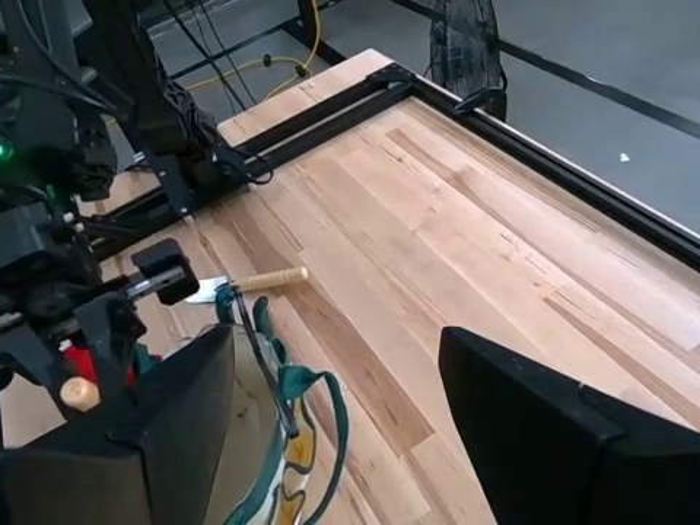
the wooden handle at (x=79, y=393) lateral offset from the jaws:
left: 5.6 inches
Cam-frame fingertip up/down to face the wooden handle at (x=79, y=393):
down
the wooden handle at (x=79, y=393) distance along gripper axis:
5.3 inches
